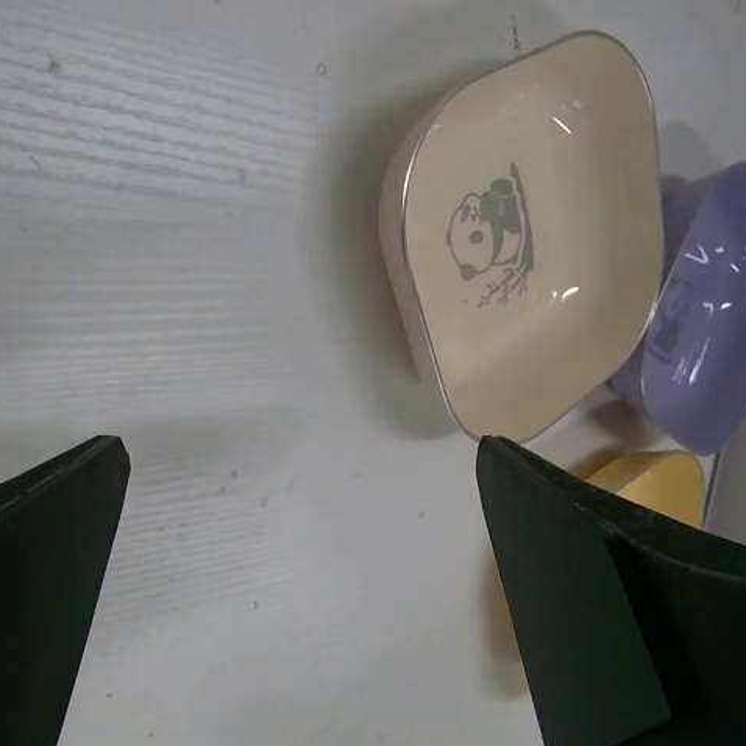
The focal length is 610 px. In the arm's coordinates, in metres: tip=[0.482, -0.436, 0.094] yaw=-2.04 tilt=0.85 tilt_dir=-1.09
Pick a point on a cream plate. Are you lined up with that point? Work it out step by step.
Cream plate: at (522, 198)
Going straight down, the gripper lands at: (193, 394)
Gap right in the image ≈ 0.151 m
Gap up in the image ≈ 0.067 m
Image right, in the arm's axes = (cos(yaw), sin(yaw)) = (cos(-2.04), sin(-2.04)) = (-0.452, -0.892)
Image up, in the arm's axes = (-sin(yaw), cos(yaw)) = (0.892, -0.452)
Move = gap right × image right + gap up × image up = 0.151 × (-0.452, -0.892) + 0.067 × (0.892, -0.452) = (-0.008, -0.165) m
Target = tip + move = (0.482, -0.436) + (-0.008, -0.165) = (0.474, -0.601) m
Distance to move = √((-0.008)² + (-0.165)²) = 0.165 m
Lined up (within 0.02 m)? 0.165 ≥ 0.02, so no
